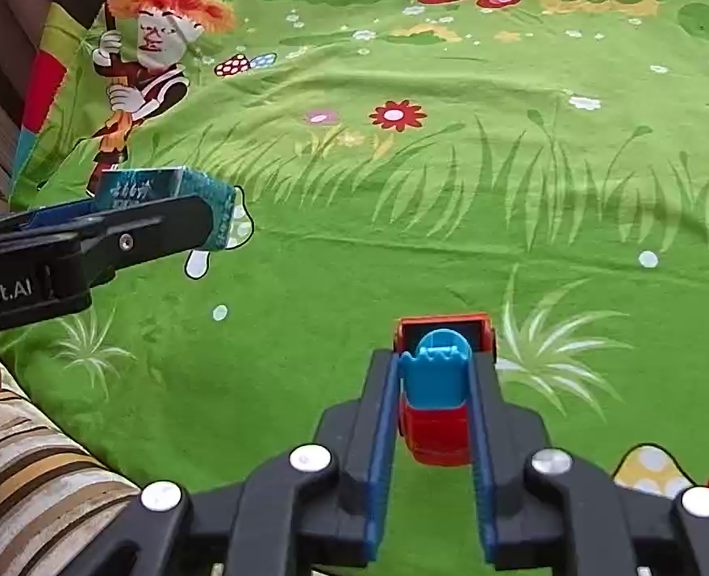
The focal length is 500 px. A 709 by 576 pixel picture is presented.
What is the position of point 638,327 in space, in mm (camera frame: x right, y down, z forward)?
(128, 21, 200)

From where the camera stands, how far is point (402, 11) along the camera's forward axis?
40.2 cm

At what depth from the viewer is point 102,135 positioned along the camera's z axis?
0.40 metres

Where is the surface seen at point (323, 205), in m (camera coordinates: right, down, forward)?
(-0.019, -0.049, 0.296)

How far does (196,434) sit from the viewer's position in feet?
0.79

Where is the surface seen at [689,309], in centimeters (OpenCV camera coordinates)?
(15.4, 1.4, 19.4)

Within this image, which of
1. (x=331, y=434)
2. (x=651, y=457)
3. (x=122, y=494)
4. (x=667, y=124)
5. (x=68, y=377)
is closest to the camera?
(x=331, y=434)

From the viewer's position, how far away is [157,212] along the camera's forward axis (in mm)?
157

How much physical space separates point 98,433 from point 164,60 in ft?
1.12

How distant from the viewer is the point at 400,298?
0.815ft

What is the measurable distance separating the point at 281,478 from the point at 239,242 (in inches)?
9.33

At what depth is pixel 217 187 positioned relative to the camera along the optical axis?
17.7 cm

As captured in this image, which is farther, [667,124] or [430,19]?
[430,19]

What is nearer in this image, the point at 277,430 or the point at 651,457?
the point at 651,457

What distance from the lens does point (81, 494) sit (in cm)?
19.2

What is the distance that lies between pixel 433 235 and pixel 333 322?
0.07m

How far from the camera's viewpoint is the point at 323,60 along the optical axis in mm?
388

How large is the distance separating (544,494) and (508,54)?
343 millimetres

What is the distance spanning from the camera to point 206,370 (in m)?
0.26

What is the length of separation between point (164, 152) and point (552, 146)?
0.30 meters

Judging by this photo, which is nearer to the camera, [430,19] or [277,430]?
[277,430]

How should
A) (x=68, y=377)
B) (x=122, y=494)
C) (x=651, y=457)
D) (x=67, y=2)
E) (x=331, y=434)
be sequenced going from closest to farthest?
1. (x=331, y=434)
2. (x=651, y=457)
3. (x=122, y=494)
4. (x=68, y=377)
5. (x=67, y=2)

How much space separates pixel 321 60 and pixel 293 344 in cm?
25.7
